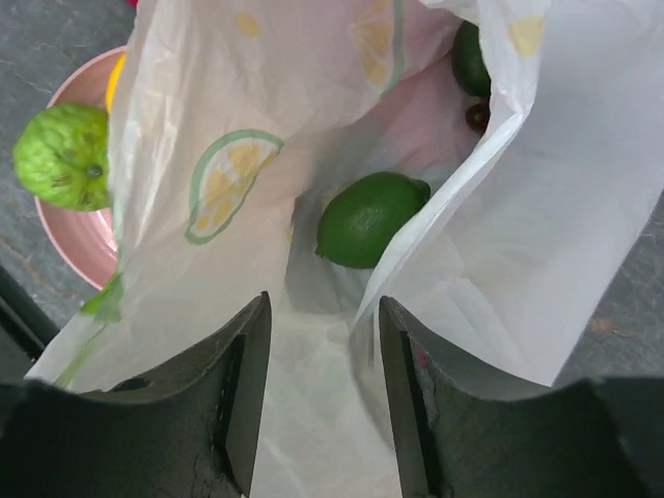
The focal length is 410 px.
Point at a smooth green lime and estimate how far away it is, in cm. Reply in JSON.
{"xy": [368, 218], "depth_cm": 27.5}
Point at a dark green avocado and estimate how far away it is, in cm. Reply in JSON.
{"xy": [469, 57], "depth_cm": 27.4}
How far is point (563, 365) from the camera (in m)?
0.34
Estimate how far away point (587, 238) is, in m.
0.33
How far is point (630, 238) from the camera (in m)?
0.33
